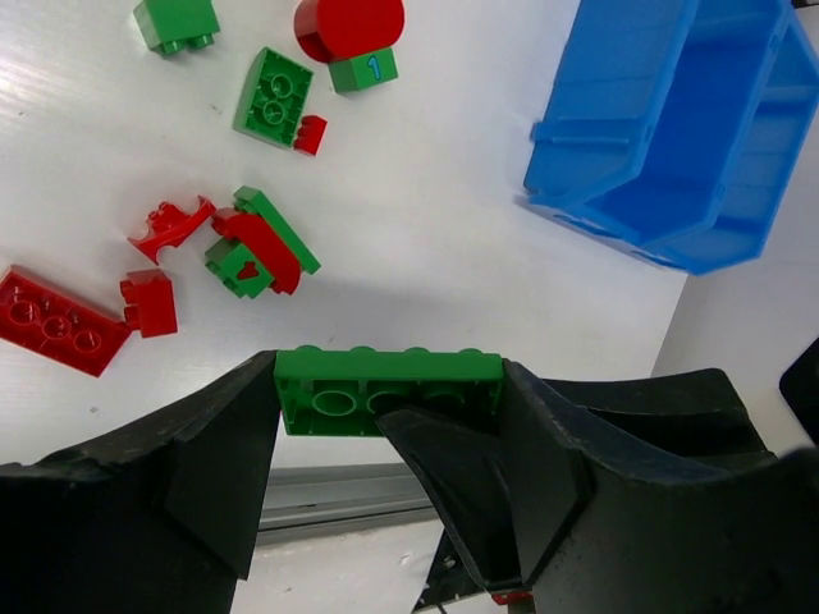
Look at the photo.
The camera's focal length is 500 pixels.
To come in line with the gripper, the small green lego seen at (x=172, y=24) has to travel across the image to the right.
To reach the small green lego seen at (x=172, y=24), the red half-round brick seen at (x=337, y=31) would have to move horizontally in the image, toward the left.
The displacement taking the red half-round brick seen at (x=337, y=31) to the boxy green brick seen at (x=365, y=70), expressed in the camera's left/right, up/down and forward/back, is 15mm to the right, 15mm down and 18mm forward.
